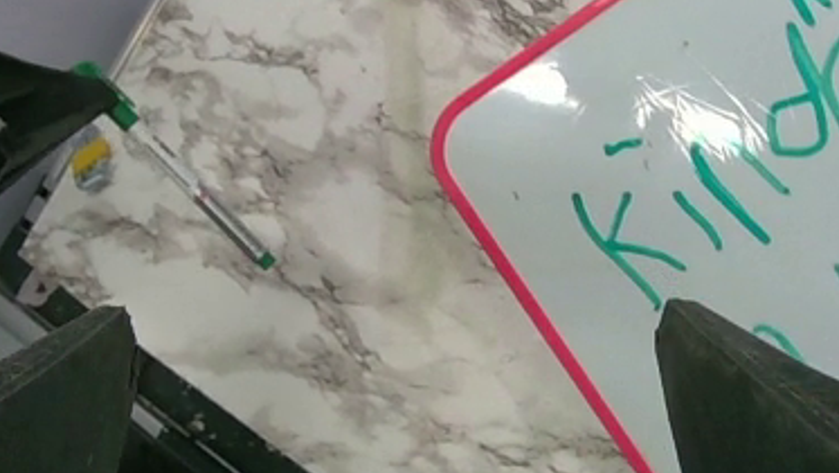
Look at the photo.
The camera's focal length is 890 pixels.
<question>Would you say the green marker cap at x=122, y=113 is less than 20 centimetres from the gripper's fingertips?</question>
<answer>Nope</answer>
